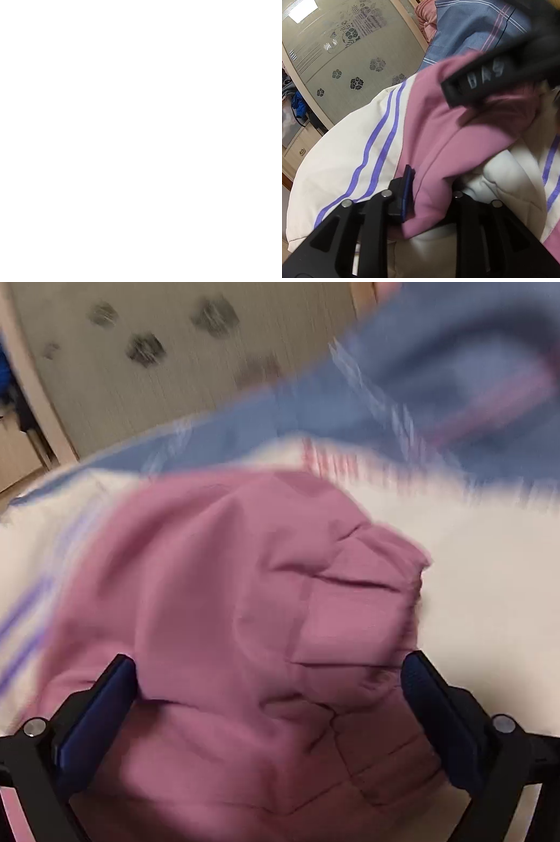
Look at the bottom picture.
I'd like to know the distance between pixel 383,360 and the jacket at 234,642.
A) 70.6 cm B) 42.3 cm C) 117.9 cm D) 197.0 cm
B) 42.3 cm
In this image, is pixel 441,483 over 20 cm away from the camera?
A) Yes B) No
A) Yes
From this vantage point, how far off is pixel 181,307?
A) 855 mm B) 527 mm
B) 527 mm
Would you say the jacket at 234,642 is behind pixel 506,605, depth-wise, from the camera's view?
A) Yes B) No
B) No
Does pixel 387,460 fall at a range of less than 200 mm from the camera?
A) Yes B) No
B) No
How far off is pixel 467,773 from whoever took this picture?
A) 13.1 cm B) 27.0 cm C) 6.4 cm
C) 6.4 cm
